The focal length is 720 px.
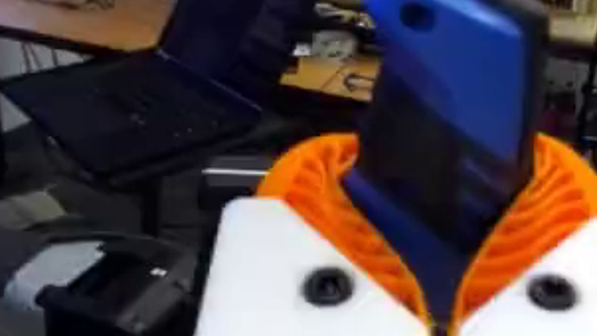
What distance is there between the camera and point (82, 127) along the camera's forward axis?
950 millimetres

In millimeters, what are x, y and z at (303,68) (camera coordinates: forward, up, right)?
(1443, 198, 11)

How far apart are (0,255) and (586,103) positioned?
1926 millimetres

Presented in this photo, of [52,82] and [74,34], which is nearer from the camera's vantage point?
[52,82]

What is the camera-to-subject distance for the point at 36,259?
16.62 inches

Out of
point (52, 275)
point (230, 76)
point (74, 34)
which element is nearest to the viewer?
point (52, 275)

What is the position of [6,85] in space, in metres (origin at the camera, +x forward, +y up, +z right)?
(1.075, 0.117, -0.396)

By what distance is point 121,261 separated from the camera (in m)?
0.42

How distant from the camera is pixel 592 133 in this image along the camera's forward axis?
2362 mm

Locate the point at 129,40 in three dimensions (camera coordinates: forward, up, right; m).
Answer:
(1.602, 0.274, -0.354)

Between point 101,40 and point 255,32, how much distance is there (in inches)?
26.26

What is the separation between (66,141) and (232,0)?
1.035 feet

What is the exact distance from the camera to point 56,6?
1788 millimetres

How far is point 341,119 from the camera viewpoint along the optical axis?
1349 mm

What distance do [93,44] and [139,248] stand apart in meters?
1.24

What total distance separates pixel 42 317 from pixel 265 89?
0.63 metres

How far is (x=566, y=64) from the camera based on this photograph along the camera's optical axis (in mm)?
2900

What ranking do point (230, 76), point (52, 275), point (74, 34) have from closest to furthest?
point (52, 275), point (230, 76), point (74, 34)

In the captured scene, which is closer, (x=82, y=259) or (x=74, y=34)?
(x=82, y=259)

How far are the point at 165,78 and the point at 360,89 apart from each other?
1.342 feet

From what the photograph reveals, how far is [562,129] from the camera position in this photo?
2.37 m

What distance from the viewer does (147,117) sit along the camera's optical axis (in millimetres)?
979
